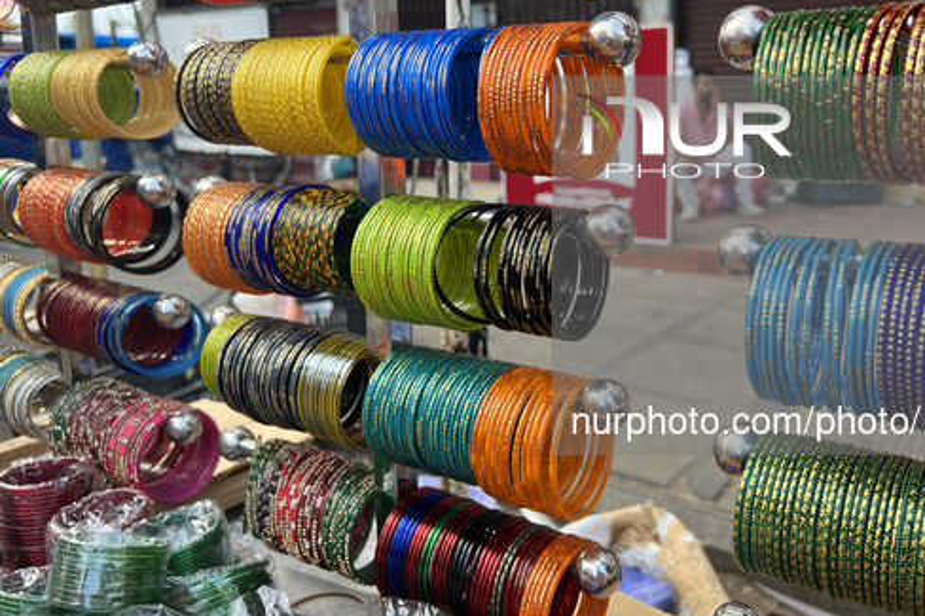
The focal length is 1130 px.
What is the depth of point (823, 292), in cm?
44.5
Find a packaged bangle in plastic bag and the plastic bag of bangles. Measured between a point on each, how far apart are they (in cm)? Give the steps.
Packaged bangle in plastic bag: at (224, 597), depth ≈ 62.5 cm
Plastic bag of bangles: at (99, 514), depth ≈ 66.3 cm
Difference in the image plane ≈ 9.3 cm
Depth difference = 66.3 − 62.5 = 3.8 cm
Distance = √(difference in the image plane² + depth difference²) = √(9.3² + 3.8²) = 10.0 cm
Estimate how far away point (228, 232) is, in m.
0.625
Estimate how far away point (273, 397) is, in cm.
62.9
